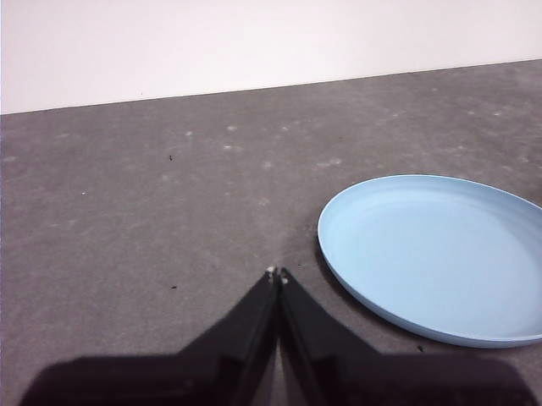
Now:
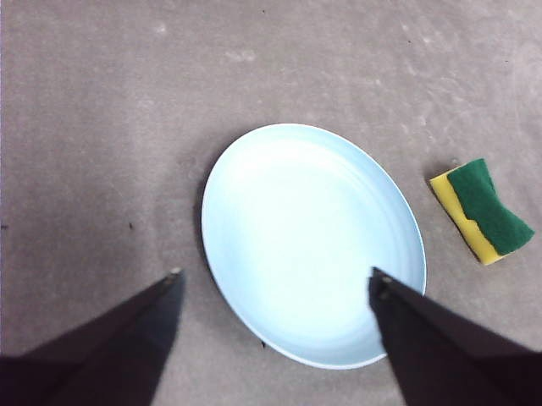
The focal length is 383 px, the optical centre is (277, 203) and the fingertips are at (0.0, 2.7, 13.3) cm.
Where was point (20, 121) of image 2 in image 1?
[180, 229]
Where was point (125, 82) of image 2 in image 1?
[247, 195]
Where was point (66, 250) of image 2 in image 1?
[219, 295]
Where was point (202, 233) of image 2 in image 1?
[328, 265]
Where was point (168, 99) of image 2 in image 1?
[279, 197]
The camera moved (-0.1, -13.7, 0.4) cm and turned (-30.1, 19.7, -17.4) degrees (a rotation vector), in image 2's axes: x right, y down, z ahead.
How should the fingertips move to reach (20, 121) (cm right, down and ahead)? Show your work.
Match in image 1: (180, 229)
Lens distortion: small
Corrected for the turn = (180, 229) rotated by (30.1, -19.7, 17.4) degrees = (22, -69)
Shift in y = -69 - 121 = -190 px
Pixels from centre = -69 - 203 = -272 px
Depth = (focal length * move down - pixels from centre * move ahead) / shift = (383 * (-13.7) - (-272) * 0.4) / (-190) = (-5247.1 - (-108.8)) / (-190) = -5138.3 / (-190) = 27.0 cm
Right of the camera ~ -17.9 cm
Down from the camera ~ -5.8 cm
From the fingertips = (right, down, depth) - fingertips = (-17.9, -5.8, 27.0) - (0.0, 2.7, 13.3) = (-17.9, -8.5, 13.7) cm
Is that point where the fingertips would close? no
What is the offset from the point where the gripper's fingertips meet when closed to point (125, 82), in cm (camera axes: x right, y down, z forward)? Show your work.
Match in image 1: (247, 195)
Lens distortion: small
Corrected for the turn = (247, 195) rotated by (30.1, -19.7, 17.4) degrees = (127, -78)
Shift in y = -78 - 82 = -160 px
Pixels from centre = -78 - 203 = -281 px
Depth = (focal length * move down - pixels from centre * move ahead) / shift = (383 * (-13.7) - (-281) * 0.4) / (-160) = (-5247.1 - (-112.4)) / (-160) = -5134.7 / (-160) = 32.1 cm
Right of the camera = (x - centre x) * depth / focal length = (125 - 277) * 32.1 / 383 = -12.7 cm
Down from the camera = (y - centre y) * depth / focal length = (82 - 203) * 32.1 / 383 = -10.1 cm
From the fingertips = (right, down, depth) - fingertips = (-12.7, -10.1, 32.1) - (0.0, 2.7, 13.3) = (-12.7, -12.8, 18.8) cm
Is that point where the fingertips would close? no
